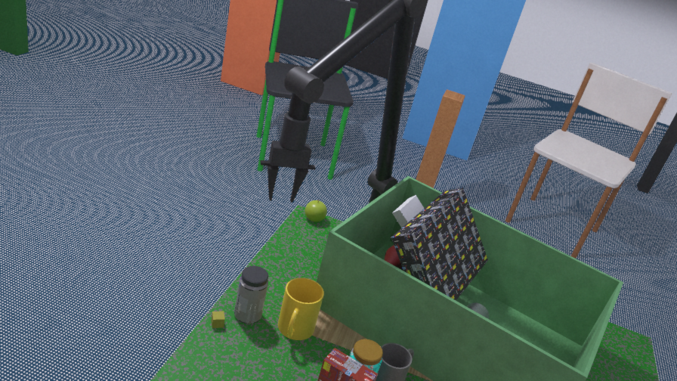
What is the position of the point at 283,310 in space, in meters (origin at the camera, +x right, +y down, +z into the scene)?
(-0.122, 0.267, 1.350)

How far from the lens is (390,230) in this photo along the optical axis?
68.52 inches

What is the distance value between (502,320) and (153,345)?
3.844ft

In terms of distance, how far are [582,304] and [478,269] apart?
10.60 inches

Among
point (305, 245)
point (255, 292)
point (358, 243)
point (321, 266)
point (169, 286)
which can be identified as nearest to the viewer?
point (255, 292)

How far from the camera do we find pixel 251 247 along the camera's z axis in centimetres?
261.8

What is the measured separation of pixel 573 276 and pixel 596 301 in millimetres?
80

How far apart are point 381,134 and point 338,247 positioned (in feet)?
1.16

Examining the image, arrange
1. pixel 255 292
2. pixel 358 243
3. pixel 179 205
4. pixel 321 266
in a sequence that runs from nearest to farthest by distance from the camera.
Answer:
1. pixel 255 292
2. pixel 321 266
3. pixel 358 243
4. pixel 179 205

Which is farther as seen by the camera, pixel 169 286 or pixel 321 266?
pixel 169 286

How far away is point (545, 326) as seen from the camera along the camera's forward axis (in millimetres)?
1593

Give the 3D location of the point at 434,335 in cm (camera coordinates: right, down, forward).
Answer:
(20.8, 31.2, 130.4)

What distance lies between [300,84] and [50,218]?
171.9 cm

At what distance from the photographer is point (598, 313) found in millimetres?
1502

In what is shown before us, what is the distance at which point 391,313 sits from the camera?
135.0cm

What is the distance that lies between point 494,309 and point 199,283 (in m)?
1.22

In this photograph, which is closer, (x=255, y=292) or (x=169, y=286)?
(x=255, y=292)

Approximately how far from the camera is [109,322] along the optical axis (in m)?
2.10

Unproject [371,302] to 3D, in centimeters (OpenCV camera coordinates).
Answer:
(7.5, 25.4, 137.2)

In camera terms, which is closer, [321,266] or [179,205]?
[321,266]

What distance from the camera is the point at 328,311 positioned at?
1.46 m

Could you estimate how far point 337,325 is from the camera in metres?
1.43

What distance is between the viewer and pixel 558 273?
152.4 cm
